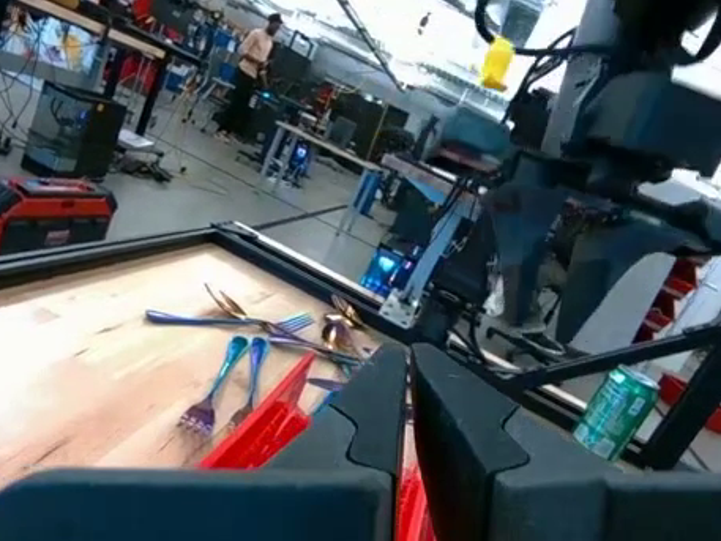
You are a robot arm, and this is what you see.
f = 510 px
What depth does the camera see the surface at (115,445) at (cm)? around 34.5 centimetres
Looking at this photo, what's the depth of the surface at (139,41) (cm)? around 374.2 centimetres
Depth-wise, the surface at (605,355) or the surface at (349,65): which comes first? the surface at (605,355)
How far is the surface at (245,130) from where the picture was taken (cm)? around 499.1 centimetres
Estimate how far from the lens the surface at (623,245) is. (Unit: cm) around 27.5 centimetres
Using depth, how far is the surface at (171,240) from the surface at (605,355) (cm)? around 63.4 centimetres
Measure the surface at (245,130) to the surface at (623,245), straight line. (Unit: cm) around 506.5 centimetres
